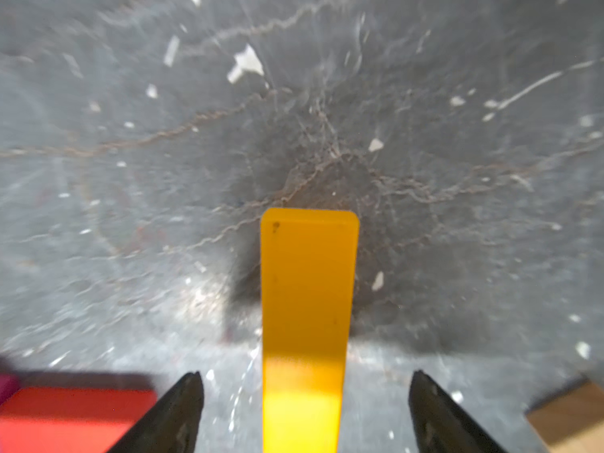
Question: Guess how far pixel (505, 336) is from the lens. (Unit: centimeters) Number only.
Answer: 10.0

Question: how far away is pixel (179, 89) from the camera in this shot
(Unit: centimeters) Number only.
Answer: 8.6

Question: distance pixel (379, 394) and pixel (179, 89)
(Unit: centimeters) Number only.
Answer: 12.9

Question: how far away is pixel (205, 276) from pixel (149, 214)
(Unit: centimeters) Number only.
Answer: 2.8

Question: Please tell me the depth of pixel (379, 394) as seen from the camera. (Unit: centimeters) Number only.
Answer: 11.0

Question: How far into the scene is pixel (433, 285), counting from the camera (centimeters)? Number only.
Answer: 9.6

